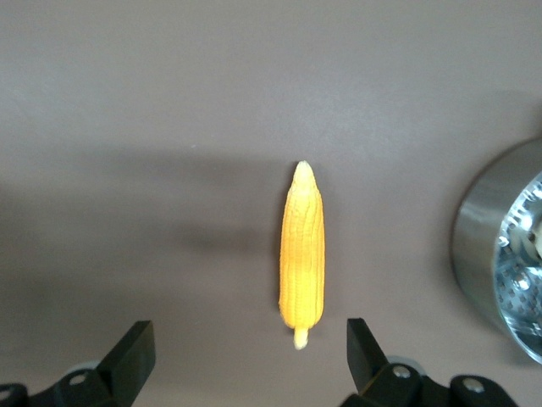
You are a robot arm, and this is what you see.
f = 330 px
Query: How far must the end effector move forward until its tips are level with the corn at (302, 253)? Use cm. Tell me briefly.
Result: 16.1 centimetres or so.
Query: is the corn at (302, 253) left of the jaws
(Y/N)
Result: N
